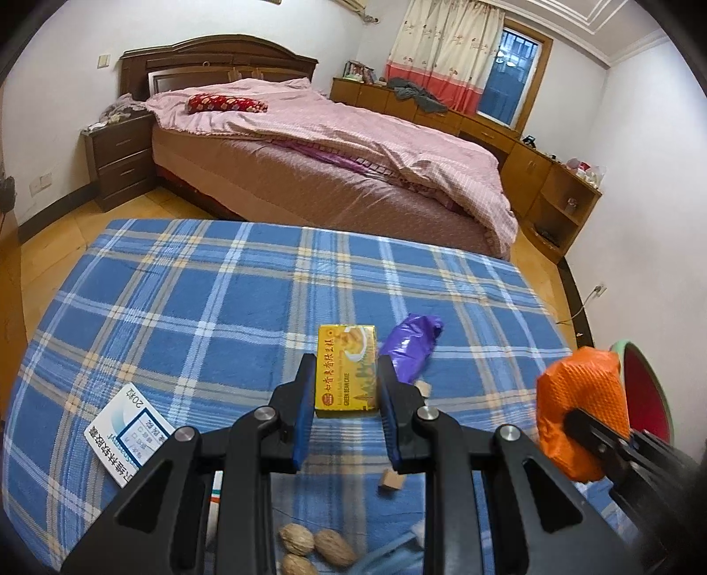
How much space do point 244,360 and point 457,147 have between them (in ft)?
5.710

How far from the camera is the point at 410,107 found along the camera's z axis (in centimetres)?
249.8

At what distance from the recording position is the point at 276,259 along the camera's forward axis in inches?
9.59

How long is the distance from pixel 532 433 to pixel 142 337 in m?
0.307

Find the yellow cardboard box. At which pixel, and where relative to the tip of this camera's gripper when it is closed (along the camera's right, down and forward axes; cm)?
(346, 371), offset (-0.2, -0.2, -2.0)

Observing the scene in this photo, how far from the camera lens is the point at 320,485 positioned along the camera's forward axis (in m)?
0.118

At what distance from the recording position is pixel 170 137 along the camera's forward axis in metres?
1.014

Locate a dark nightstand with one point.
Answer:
(117, 159)

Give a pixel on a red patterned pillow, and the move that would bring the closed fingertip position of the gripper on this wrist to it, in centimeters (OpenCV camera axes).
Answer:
(227, 103), offset (-61.8, -98.5, 89.5)

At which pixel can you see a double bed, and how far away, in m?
[335,176], 0.790 m

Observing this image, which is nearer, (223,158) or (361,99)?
(223,158)

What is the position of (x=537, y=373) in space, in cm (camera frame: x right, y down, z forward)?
(18.0, 7.8, 21.0)

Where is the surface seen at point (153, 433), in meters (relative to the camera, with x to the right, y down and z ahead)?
(-0.099, 0.071, 0.096)

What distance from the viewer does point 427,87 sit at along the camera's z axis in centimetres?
248.9

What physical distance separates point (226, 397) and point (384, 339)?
12.1 centimetres

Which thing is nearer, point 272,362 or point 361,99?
point 272,362

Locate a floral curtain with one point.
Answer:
(442, 53)

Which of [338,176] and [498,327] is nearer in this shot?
[498,327]

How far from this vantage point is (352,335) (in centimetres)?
12.1

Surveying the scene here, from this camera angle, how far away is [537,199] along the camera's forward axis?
2073 mm

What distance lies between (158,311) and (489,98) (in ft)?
12.093

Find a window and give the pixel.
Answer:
(507,89)

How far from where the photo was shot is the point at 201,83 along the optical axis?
4.274 feet
